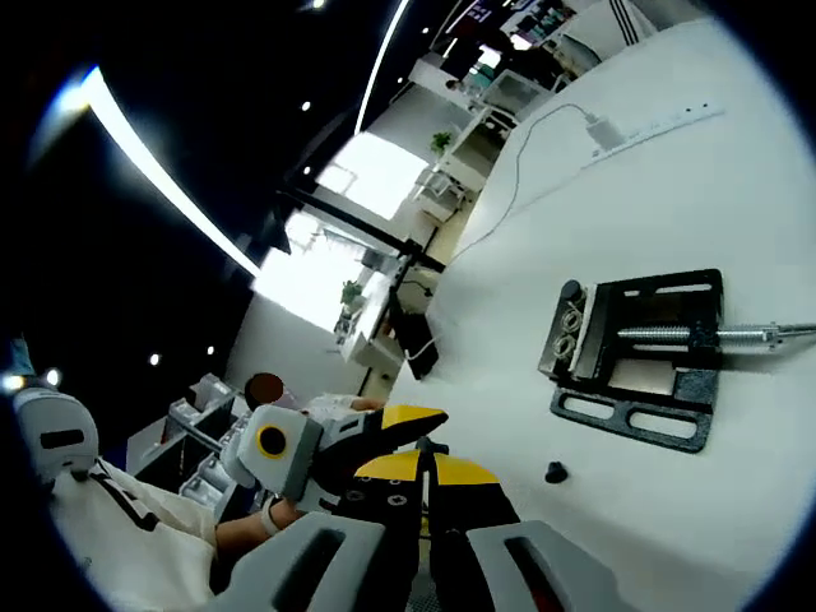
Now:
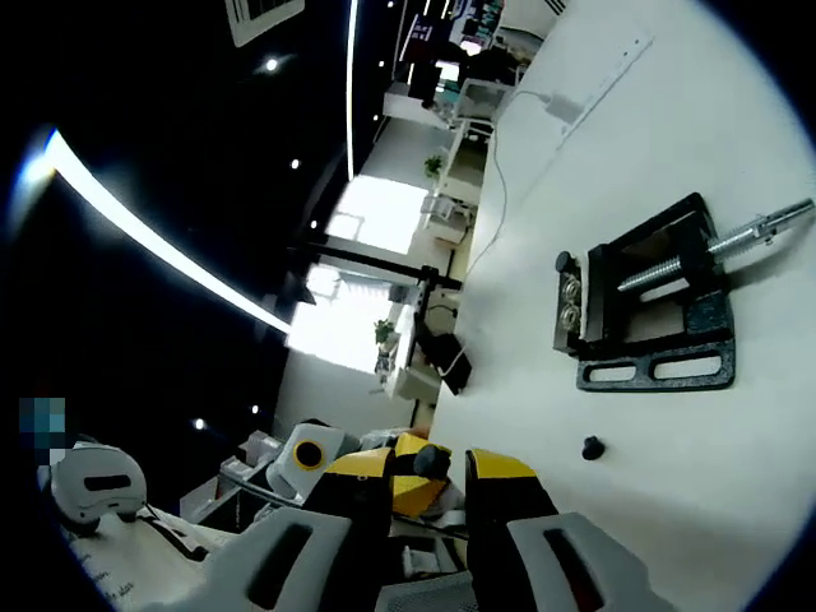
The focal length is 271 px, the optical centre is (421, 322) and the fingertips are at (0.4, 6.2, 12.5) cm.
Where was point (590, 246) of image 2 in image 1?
[598, 282]
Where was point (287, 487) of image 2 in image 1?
[247, 475]
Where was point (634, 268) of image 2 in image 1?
[637, 317]
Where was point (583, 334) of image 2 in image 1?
[572, 367]
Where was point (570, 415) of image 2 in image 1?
[537, 434]
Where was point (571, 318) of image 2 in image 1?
[565, 347]
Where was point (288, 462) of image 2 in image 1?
[251, 446]
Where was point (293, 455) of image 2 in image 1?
[257, 440]
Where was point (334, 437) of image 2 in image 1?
[298, 423]
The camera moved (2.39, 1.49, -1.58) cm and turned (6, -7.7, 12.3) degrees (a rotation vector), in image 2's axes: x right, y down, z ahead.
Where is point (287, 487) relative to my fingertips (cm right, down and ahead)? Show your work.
In image 1: (247, 475)
Lens distortion: too large to triangulate
Depth by eye ≈ 19.2 cm
Right of the camera ≈ -12.3 cm
Down from the camera ≈ 15.2 cm
From the fingertips = (right, down, depth) - fingertips = (-12.3, 15.2, 19.2) - (0.4, 6.2, 12.5) = (-12.7, 9.0, 6.7) cm
Between the fingers? no
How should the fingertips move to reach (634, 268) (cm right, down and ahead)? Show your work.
In image 1: (637, 317)
Lens distortion: too large to triangulate
Depth by eye ≈ 15.3 cm
Right of the camera ≈ 15.8 cm
Down from the camera ≈ -4.0 cm
From the fingertips = (right, down, depth) - fingertips = (15.8, -4.0, 15.3) - (0.4, 6.2, 12.5) = (15.4, -10.2, 2.8) cm
Between the fingers? no
